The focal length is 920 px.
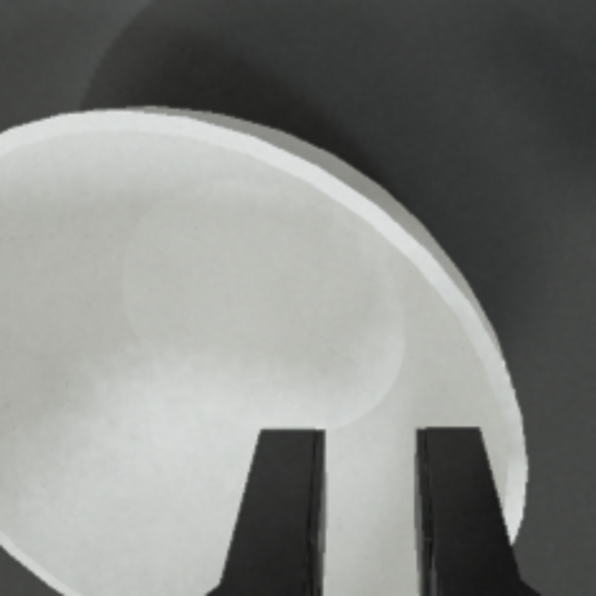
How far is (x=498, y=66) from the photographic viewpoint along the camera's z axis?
15.6 centimetres

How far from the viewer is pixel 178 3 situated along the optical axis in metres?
0.169

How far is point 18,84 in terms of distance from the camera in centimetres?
19.1

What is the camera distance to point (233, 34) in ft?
0.554

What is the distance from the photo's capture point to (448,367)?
6.99 inches

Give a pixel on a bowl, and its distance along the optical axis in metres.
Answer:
(172, 344), 0.210 metres
